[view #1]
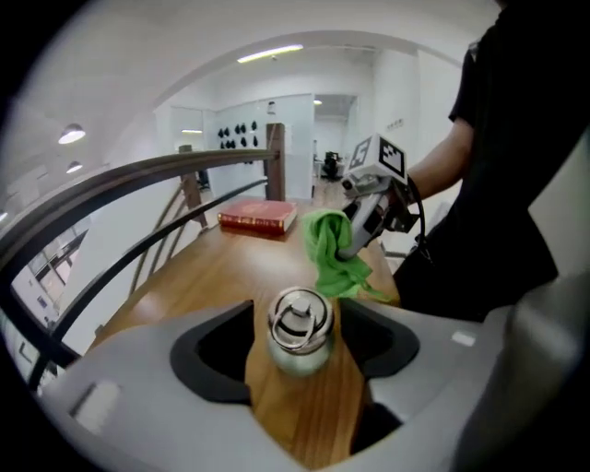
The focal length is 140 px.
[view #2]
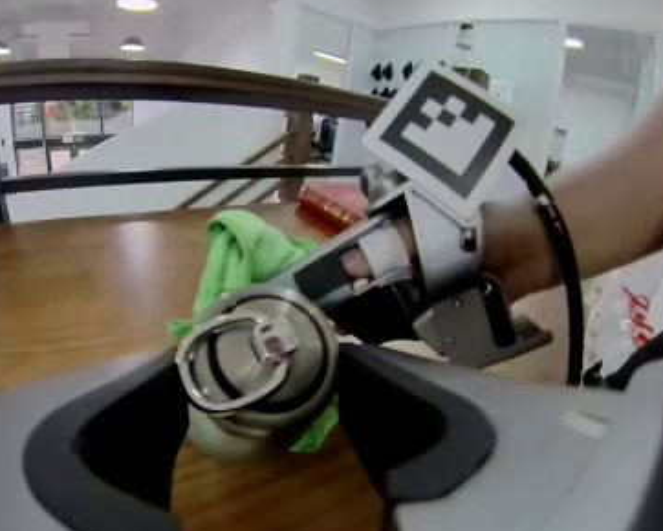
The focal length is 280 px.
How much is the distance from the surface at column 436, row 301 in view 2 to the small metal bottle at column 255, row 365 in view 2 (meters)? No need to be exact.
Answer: 0.1 m
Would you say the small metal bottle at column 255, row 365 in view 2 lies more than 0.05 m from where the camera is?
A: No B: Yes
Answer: B: Yes
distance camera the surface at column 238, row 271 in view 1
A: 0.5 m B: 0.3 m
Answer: B: 0.3 m
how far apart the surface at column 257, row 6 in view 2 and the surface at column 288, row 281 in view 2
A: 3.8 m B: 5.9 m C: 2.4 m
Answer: A: 3.8 m
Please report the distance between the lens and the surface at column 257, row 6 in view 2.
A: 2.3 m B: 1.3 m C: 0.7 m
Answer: A: 2.3 m
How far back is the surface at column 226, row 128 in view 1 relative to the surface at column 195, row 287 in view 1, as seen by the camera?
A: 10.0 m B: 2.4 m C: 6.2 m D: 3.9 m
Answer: B: 2.4 m
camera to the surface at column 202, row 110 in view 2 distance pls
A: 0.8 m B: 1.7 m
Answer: B: 1.7 m
